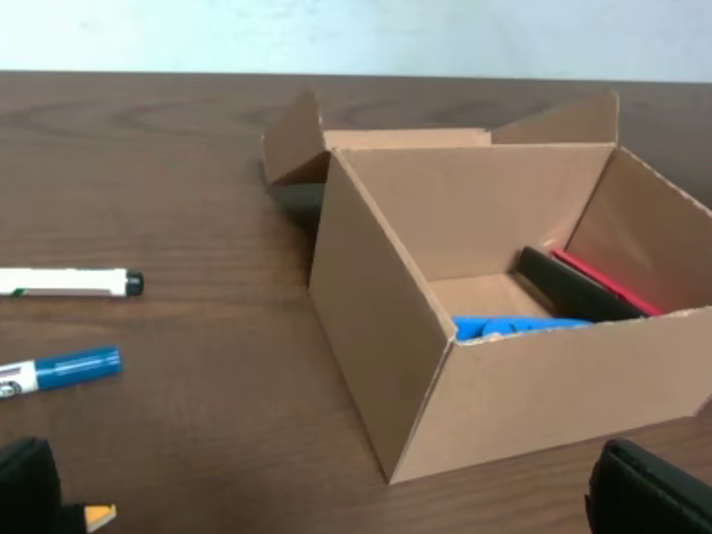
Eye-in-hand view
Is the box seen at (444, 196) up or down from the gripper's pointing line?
Down.
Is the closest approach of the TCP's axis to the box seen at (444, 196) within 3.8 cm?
Nope.
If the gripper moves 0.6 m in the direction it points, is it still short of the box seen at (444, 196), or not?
Nope.
